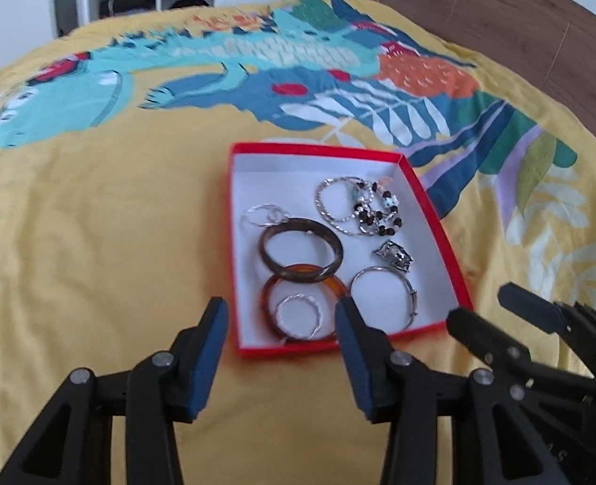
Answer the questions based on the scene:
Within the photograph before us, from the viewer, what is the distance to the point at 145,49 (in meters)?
0.503

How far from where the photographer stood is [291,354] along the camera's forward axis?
0.671ft

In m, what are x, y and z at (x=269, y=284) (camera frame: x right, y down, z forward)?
(-0.023, 0.034, 0.231)

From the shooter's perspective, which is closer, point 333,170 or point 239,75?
point 333,170

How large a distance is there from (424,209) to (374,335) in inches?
9.34

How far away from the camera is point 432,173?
1.180 feet

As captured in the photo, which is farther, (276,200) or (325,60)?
(325,60)

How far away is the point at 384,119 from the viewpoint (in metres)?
0.431

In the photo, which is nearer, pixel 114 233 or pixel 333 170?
pixel 114 233

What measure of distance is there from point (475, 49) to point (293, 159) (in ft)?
3.050

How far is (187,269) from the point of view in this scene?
0.231 meters

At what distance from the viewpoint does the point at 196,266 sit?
23.5 cm

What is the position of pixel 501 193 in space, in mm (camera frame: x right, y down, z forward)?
(313, -71, 360)

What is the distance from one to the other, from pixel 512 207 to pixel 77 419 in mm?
494

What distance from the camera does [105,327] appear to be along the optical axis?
186 millimetres

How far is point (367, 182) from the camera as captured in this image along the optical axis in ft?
1.052

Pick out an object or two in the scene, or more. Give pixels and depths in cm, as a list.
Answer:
- small silver charm (394,254): 26.8 cm

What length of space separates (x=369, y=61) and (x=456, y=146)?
33.2 cm
